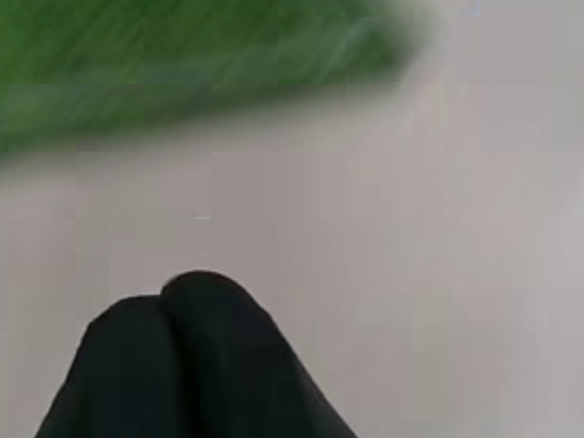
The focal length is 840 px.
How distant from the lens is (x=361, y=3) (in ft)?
0.761

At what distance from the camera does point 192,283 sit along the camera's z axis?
0.087m

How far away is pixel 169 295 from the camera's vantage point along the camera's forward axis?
87 mm

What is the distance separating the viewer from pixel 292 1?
22.5cm

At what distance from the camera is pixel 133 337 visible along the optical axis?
7.8 cm

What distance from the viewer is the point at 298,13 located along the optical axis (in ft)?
0.733
